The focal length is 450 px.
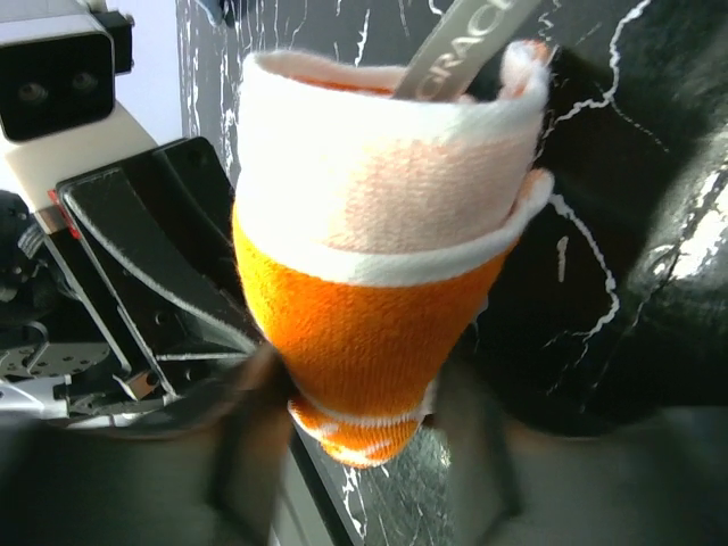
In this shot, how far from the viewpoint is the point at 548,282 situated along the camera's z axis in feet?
0.374

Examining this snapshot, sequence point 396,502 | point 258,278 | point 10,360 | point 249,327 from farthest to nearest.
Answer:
point 10,360 > point 396,502 > point 249,327 > point 258,278

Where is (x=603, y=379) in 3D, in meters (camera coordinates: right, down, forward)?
(0.055, 0.024, 0.104)

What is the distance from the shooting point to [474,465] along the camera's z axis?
0.084 metres

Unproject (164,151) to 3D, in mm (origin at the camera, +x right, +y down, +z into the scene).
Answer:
(-83, -51, 179)

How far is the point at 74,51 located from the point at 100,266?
0.249 feet

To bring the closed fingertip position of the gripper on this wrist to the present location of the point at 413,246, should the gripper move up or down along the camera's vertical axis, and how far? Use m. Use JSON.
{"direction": "up", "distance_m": 0.025}

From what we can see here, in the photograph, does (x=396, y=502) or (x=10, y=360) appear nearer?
(x=396, y=502)

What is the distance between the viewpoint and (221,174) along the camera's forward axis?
0.629 ft

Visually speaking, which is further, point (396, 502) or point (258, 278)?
point (396, 502)

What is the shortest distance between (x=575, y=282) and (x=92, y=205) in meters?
0.160

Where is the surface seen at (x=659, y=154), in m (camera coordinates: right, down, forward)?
(0.057, -0.024, 0.087)

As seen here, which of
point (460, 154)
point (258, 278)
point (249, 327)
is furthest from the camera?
point (249, 327)

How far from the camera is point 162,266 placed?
0.541 feet

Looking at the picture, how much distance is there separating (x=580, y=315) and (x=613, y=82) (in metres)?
0.052

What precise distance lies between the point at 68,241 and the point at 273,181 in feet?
0.443

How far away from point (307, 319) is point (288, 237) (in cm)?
1.9

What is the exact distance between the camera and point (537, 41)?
0.351 feet

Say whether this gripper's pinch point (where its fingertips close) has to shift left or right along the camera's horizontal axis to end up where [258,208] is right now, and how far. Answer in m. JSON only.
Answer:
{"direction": "left", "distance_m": 0.020}

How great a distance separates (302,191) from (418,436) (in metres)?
0.130

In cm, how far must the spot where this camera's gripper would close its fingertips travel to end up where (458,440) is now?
5.8

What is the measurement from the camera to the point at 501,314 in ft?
0.426

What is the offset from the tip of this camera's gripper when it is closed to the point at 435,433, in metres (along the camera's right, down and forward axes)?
(0.027, 0.039, 0.017)

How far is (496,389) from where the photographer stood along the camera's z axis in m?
0.090

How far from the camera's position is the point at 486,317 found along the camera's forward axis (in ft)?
0.444

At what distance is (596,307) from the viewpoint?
10.3 cm

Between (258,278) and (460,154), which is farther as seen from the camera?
(258,278)
